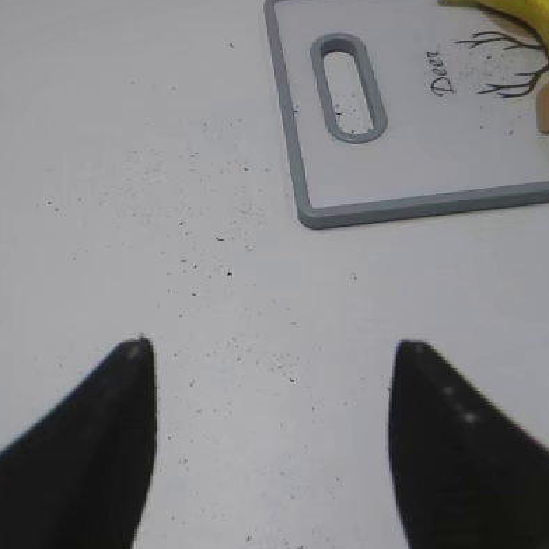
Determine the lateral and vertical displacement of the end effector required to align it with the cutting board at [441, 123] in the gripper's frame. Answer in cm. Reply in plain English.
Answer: To line the gripper up with the cutting board at [441, 123] in its own frame, it should move 11.4 cm to the right and 3.3 cm down.
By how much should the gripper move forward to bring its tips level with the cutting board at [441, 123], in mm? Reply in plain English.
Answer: Counting only the direction the gripper points, the cutting board at [441, 123] is ahead of the jaw tips by 339 mm.
